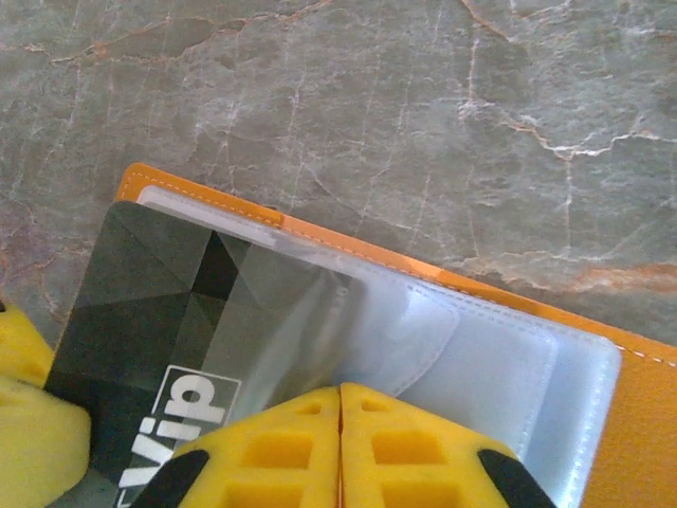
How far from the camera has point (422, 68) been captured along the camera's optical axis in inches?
4.39

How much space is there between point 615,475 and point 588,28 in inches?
3.86

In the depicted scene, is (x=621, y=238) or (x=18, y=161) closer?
(x=621, y=238)

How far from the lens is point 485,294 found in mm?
92

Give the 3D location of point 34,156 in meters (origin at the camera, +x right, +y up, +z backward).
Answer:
(-0.124, 0.038, -0.165)

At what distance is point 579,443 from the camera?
0.253 feet

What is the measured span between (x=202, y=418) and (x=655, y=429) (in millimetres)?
90

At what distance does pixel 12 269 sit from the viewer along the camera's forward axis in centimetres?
15.4

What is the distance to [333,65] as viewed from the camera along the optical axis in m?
0.122

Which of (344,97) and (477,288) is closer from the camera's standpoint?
(477,288)

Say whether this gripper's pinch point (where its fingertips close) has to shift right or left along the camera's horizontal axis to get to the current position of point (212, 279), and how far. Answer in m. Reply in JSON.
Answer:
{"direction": "left", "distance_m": 0.030}

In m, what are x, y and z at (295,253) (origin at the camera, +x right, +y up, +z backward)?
(-0.012, -0.001, -0.102)

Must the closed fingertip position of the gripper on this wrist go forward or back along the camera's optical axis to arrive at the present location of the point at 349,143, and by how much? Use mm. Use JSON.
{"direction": "forward", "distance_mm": 21}

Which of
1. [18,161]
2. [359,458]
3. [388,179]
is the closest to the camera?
[359,458]

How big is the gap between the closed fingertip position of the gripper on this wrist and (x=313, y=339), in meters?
0.017

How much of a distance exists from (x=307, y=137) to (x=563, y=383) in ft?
0.291

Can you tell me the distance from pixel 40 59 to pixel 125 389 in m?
0.169

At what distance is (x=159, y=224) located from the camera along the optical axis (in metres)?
0.094

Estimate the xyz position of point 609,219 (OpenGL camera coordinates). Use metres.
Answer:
(0.057, 0.007, -0.088)

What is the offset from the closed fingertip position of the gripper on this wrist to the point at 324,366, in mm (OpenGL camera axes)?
(-5, 8, -3)

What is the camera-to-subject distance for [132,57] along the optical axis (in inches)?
6.14

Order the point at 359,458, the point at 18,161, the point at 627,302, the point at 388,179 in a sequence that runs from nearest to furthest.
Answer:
the point at 359,458 < the point at 627,302 < the point at 388,179 < the point at 18,161

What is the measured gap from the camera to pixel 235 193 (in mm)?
125

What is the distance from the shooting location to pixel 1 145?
174 mm

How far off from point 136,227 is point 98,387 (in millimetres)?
35

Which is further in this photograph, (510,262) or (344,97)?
(344,97)

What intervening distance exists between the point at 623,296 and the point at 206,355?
0.291ft
